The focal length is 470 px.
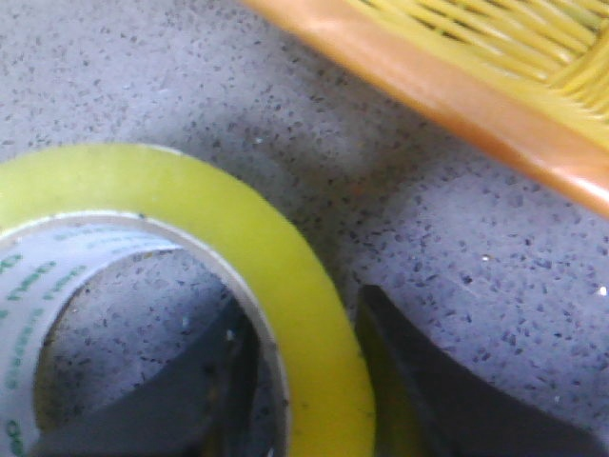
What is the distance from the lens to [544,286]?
0.425 ft

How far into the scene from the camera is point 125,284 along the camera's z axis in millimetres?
142

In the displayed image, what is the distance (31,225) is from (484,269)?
11.1 cm

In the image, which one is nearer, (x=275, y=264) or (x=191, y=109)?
(x=275, y=264)

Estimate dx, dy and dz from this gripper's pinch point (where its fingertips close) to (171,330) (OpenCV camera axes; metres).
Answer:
(-0.038, 0.002, 0.021)

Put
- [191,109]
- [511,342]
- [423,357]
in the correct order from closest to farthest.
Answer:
[423,357]
[511,342]
[191,109]

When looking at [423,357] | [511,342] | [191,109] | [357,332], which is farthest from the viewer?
[191,109]

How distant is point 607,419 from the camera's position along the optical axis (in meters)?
0.121

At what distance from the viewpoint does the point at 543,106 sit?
92mm

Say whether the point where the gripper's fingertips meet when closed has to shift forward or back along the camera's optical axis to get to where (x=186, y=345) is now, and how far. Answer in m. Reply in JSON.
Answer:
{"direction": "forward", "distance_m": 0.019}

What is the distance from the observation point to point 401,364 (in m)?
0.076

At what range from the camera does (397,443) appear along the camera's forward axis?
0.236 feet

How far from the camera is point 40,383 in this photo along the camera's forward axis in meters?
0.137

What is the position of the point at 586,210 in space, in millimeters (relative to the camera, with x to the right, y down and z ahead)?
(79, 0, 133)

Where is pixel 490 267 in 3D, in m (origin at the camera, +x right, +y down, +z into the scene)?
(0.052, 0.016, 0.132)

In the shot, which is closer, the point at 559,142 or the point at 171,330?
the point at 559,142

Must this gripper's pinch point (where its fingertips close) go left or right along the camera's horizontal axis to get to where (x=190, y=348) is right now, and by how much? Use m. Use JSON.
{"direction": "left", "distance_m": 0.019}

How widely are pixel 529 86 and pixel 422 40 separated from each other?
5.0cm

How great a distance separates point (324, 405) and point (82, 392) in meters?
0.088

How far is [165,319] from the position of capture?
138 mm

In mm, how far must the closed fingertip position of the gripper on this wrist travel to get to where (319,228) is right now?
36

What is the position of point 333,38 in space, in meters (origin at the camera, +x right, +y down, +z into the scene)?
(0.006, -0.035, 0.096)

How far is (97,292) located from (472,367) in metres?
0.110

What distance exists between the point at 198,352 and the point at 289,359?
1.6 centimetres

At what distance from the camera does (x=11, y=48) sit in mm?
164

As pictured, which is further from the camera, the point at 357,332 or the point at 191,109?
the point at 191,109
